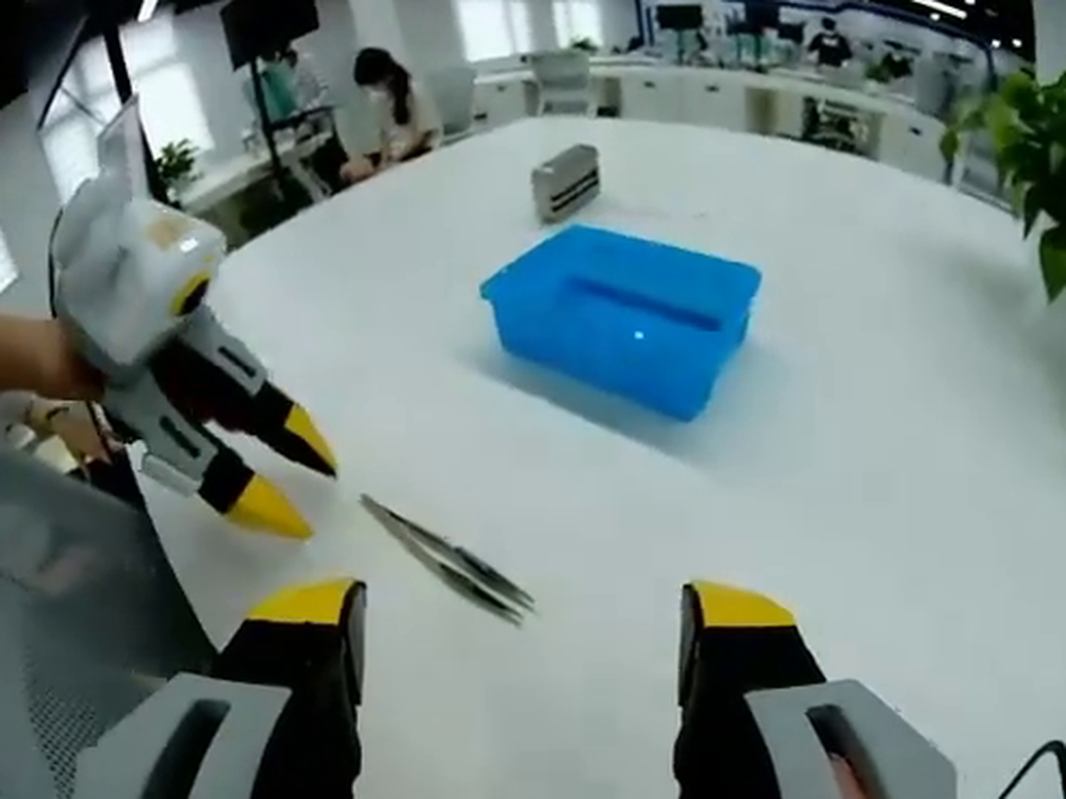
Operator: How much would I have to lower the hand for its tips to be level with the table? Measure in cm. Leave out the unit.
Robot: 7.7
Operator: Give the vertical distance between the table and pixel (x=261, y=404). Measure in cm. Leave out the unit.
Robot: 6.9
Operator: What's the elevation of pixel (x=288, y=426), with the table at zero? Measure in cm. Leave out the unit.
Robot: 5.2
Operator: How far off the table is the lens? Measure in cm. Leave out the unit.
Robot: 20.4
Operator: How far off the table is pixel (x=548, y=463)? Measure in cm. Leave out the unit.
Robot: 0.0
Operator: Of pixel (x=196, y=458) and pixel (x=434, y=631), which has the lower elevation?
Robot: pixel (x=434, y=631)
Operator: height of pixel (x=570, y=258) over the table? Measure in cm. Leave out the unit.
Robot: 3.0
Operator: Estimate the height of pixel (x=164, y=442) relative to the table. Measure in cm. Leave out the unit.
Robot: 9.7
